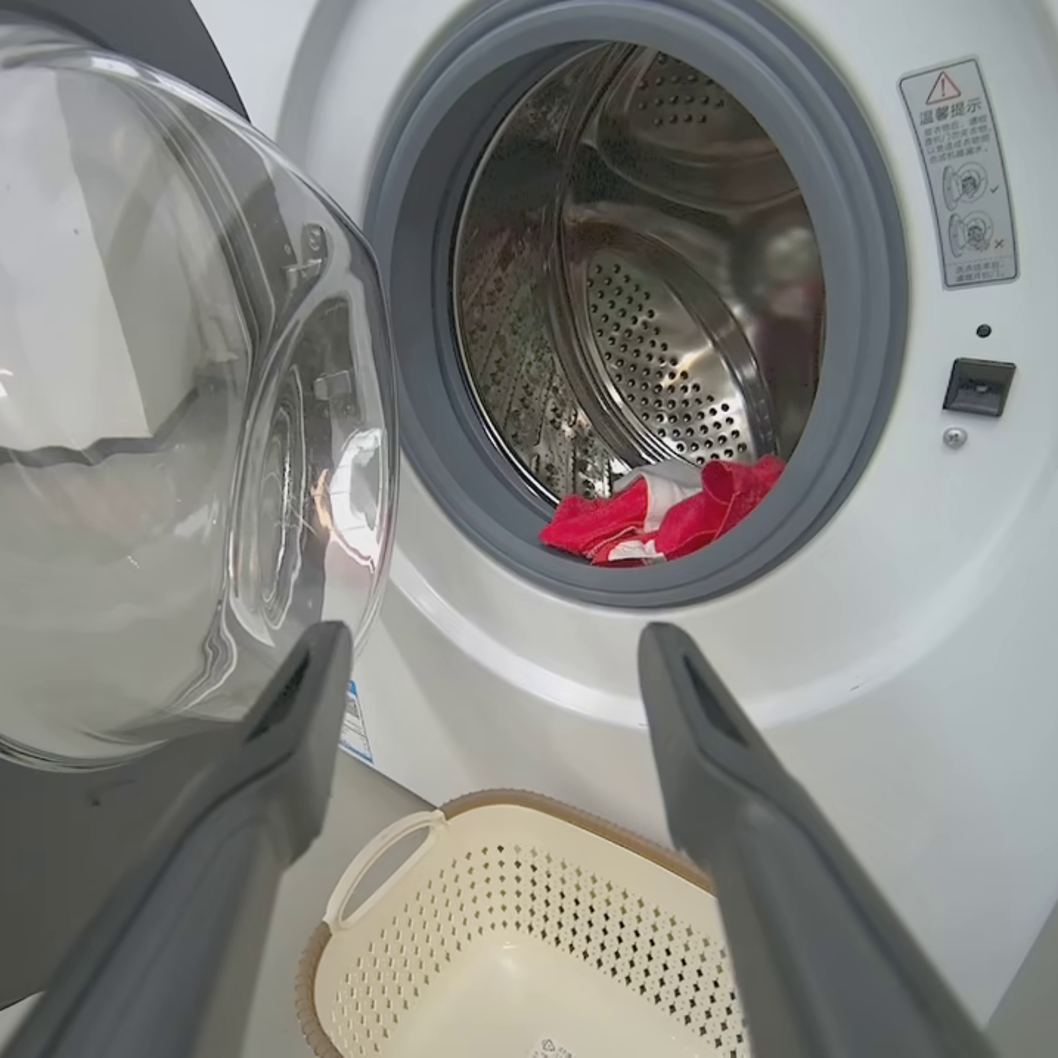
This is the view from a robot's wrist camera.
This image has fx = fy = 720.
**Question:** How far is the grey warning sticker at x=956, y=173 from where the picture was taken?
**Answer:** 27.1 centimeters

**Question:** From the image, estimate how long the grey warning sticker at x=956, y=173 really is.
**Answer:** 8.3 centimeters

